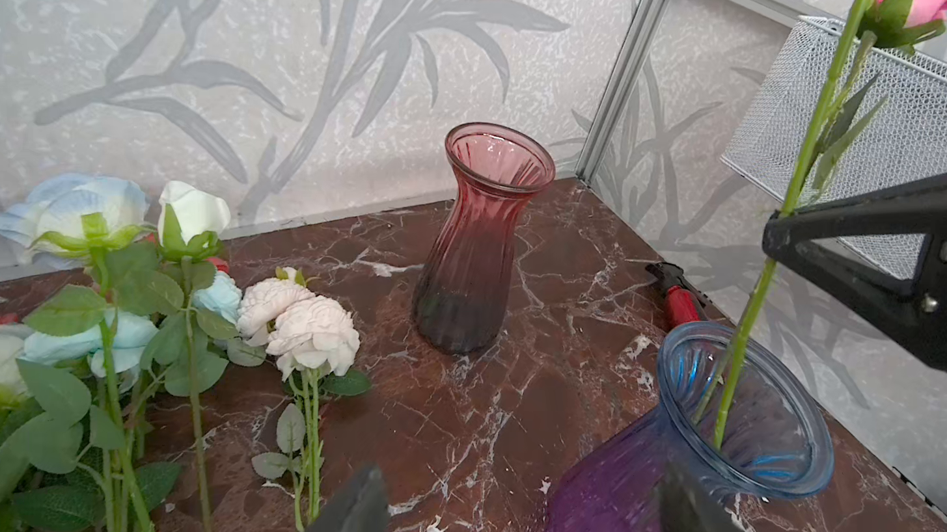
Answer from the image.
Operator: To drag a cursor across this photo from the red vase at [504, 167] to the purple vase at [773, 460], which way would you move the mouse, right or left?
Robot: right
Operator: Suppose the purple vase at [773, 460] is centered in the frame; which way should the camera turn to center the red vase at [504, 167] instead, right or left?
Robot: left
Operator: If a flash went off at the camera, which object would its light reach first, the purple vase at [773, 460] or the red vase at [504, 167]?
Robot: the purple vase
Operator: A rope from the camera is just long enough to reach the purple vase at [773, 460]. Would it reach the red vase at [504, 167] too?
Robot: no
